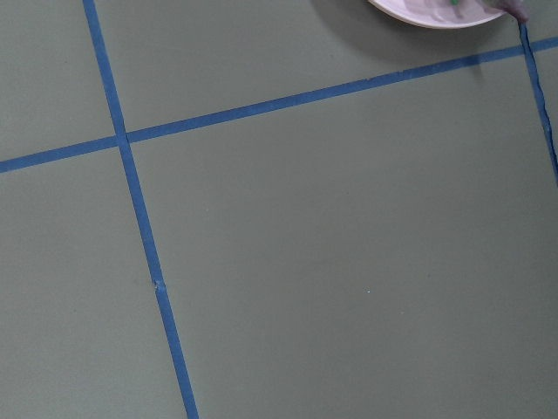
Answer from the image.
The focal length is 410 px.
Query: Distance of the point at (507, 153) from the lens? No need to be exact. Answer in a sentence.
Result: The distance between the camera and the point at (507, 153) comes out to 16 inches.
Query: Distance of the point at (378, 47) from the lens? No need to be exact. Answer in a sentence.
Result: The distance between the camera and the point at (378, 47) comes out to 15 inches.
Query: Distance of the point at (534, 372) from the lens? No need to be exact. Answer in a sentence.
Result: The distance between the camera and the point at (534, 372) comes out to 16 inches.
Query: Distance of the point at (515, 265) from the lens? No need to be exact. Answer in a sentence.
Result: The distance between the camera and the point at (515, 265) comes out to 16 inches.
